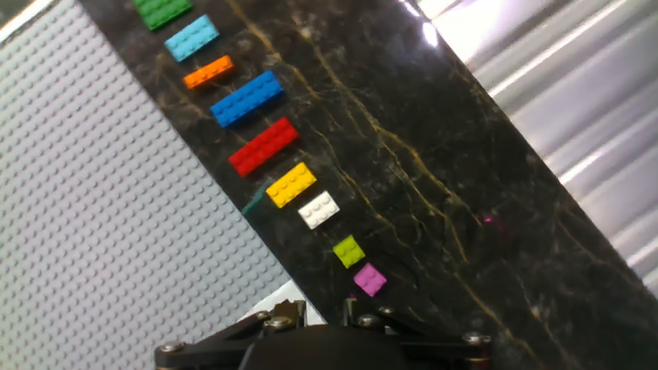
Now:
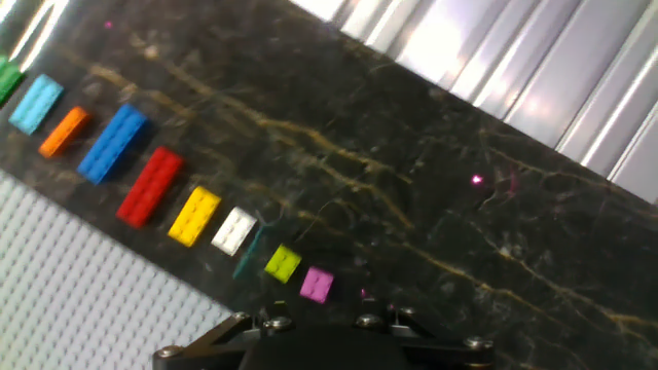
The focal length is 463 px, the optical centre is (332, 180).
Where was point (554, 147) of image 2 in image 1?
[610, 241]
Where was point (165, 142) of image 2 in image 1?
[288, 114]
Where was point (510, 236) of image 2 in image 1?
[545, 300]
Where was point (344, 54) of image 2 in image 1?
[467, 97]
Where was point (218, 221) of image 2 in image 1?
[307, 196]
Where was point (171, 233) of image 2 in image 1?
[268, 192]
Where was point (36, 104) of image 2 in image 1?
[192, 38]
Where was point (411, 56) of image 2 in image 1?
[523, 118]
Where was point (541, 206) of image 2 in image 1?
[580, 285]
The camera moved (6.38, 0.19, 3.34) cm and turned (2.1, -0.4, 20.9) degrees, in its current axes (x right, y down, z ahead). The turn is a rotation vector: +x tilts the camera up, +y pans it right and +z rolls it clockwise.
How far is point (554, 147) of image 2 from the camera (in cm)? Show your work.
In image 1: (610, 241)
Lens distortion: small
Corrected for the turn = (610, 241) rotated by (-2.1, 0.4, -20.9) degrees = (621, 154)
Parallax in x = 621 - 554 = 67 px
Pixels from centre = 621 - 332 = 289 px
Depth = (focal length · move right - pixels from centre · move ahead) / parallax = (463 · 6.38 - 289 · 3.34) / 67 = (2953.94 - 965.26) / 67 = 1988.68 / 67 = 29.7 cm
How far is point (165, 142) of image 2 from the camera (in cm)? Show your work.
In image 1: (288, 114)
Lens distortion: small
Corrected for the turn = (288, 114) rotated by (-2.1, 0.4, -20.9) degrees = (274, 150)
Parallax in x = 274 - 165 = 109 px
Pixels from centre = 274 - 332 = -58 px
Depth = (focal length · move right - pixels from centre · move ahead) / parallax = (463 · 6.38 - (-58) · 3.34) / 109 = (2953.94 - (-193.72)) / 109 = 3147.66 / 109 = 28.9 cm
